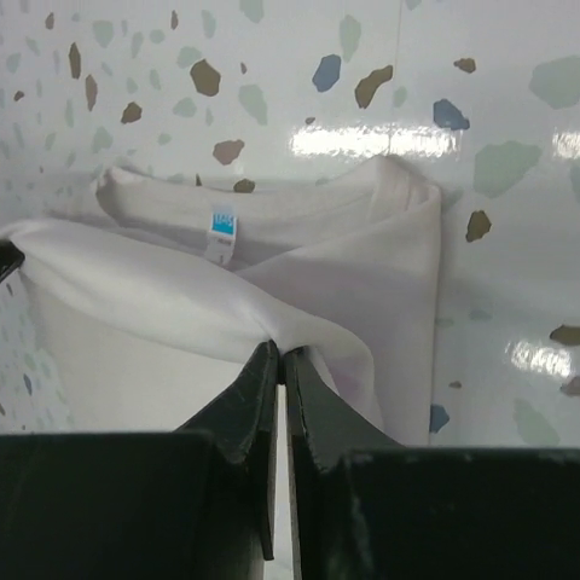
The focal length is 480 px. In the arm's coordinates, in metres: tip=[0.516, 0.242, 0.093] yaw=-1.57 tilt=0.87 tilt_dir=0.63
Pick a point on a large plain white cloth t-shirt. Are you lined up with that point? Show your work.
Large plain white cloth t-shirt: pixel (331, 272)
Where the gripper would land, going straight down: (327, 333)
Offset right in the picture ≈ -0.019 m
Offset up in the picture ≈ 0.016 m
Picture right, in the arm's axes = (cos(yaw), sin(yaw)) = (cos(-1.57), sin(-1.57)) = (0.001, -1.000)
Picture up, in the arm's axes = (-sin(yaw), cos(yaw)) = (1.000, 0.001)
Move = offset right × picture right + offset up × picture up = -0.019 × (0.001, -1.000) + 0.016 × (1.000, 0.001) = (0.016, 0.019) m
New position = tip + move = (0.516, 0.242) + (0.016, 0.019) = (0.532, 0.261) m
Distance to move = √(0.016² + 0.019²) = 0.025 m
Lined up (within 0.02 m)? 0.025 ≥ 0.02, so no
